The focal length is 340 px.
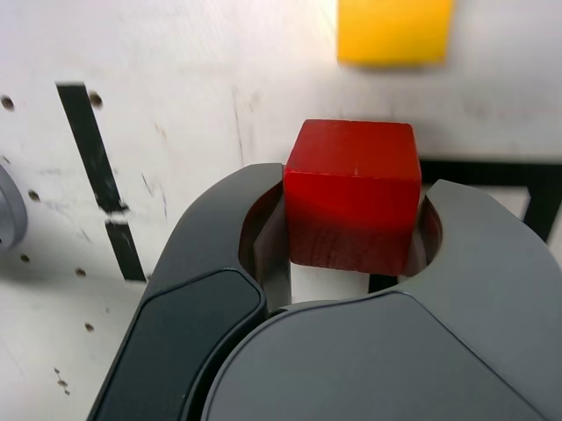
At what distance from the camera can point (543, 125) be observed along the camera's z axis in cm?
16.3

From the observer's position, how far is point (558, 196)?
0.581 ft

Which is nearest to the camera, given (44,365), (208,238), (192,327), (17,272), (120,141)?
(192,327)

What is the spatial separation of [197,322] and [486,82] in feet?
0.549

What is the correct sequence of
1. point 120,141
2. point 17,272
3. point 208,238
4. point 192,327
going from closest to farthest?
point 192,327, point 208,238, point 120,141, point 17,272

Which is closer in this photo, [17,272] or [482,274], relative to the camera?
[482,274]

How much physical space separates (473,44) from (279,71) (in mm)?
90

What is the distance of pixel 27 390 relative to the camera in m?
0.400

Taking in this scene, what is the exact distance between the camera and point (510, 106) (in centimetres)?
16.2

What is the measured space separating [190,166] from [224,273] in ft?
0.491

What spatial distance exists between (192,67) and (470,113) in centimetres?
14.4

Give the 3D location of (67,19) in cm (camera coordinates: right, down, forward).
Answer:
(-11.4, -10.4, 18.4)

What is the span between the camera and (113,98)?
0.661ft

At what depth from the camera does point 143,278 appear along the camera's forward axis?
0.889 ft

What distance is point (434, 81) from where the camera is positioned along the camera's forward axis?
163 mm

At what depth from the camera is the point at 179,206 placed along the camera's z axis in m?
0.230

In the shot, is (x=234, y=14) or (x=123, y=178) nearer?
(x=234, y=14)

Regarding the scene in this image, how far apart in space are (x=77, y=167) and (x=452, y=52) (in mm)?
233

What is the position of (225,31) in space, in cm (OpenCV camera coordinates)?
(-2.7, -9.0, 17.1)

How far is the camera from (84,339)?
1.079 feet

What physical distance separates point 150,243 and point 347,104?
0.169 m

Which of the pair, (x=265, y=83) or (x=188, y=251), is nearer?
(x=188, y=251)

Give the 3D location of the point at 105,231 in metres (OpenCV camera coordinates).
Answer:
(-0.129, 0.015, 0.255)
